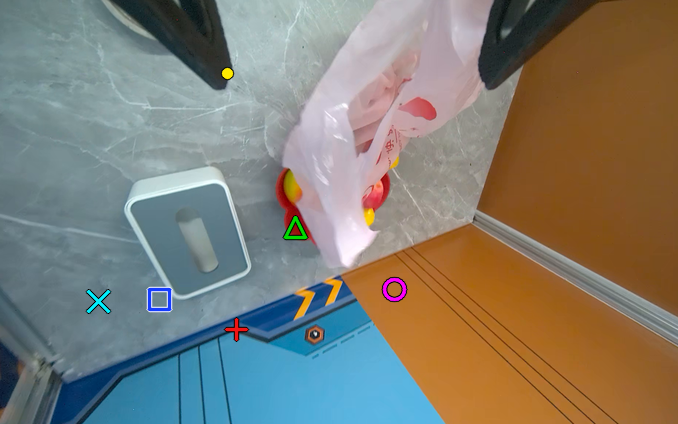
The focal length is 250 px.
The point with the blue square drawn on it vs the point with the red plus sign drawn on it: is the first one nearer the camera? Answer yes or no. Yes.
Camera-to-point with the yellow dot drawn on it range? 10.0 cm.
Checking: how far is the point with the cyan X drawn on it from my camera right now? 41.9 cm.
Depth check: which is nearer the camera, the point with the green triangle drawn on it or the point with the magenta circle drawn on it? The point with the green triangle drawn on it.
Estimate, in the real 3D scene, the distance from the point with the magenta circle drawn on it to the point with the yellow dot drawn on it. 65.5 cm.
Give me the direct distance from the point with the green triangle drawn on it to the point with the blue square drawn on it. 27.3 cm.
